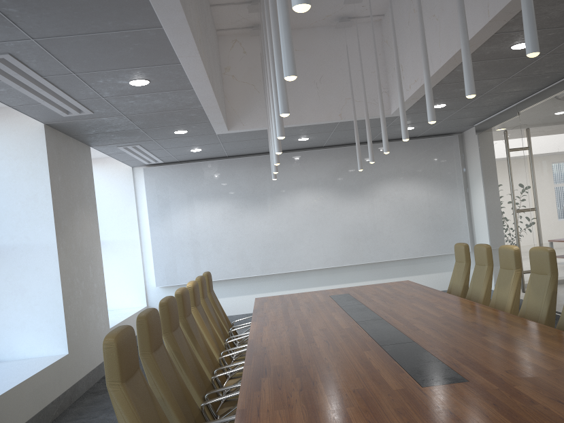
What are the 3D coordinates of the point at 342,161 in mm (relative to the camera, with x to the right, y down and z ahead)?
(1265, -1042, 12582)

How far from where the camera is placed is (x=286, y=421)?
2935 mm

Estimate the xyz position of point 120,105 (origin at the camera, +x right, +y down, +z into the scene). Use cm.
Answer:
(-189, -124, 716)

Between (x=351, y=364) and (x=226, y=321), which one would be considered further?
(x=226, y=321)

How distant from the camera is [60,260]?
767 centimetres

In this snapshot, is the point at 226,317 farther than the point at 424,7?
Yes

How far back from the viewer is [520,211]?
10.0 metres

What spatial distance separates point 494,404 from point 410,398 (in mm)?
430

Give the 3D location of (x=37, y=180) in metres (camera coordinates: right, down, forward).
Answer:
(-3.06, -0.39, 7.64)

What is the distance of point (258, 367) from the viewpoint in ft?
13.8

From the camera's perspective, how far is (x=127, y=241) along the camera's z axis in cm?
1256

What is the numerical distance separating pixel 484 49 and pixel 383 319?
305 centimetres

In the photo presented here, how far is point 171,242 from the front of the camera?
489 inches

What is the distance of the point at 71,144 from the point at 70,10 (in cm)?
476

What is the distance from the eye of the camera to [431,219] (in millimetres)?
12582

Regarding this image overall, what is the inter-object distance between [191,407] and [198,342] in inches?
53.6

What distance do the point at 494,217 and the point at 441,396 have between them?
9.01 meters

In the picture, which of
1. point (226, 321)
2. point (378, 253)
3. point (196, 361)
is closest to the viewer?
point (196, 361)

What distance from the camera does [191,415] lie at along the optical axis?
162 inches

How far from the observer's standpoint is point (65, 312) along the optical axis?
7649mm

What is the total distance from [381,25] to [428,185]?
411 cm

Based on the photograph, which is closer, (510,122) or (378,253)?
(510,122)

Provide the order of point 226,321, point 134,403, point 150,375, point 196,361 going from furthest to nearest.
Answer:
point 226,321 → point 196,361 → point 150,375 → point 134,403
